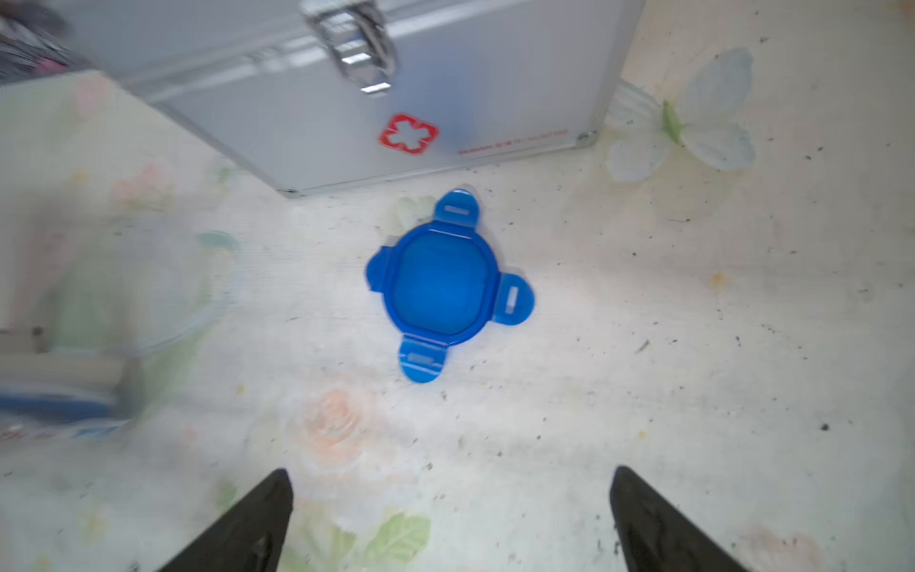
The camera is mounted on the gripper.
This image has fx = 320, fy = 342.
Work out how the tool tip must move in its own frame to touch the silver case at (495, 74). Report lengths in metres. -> The gripper should go 0.023 metres right, 0.111 metres up and 0.138 metres forward.
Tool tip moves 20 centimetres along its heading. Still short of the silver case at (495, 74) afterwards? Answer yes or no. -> No.
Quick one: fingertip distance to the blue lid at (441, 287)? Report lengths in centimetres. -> 15.3 centimetres from the fingertips.
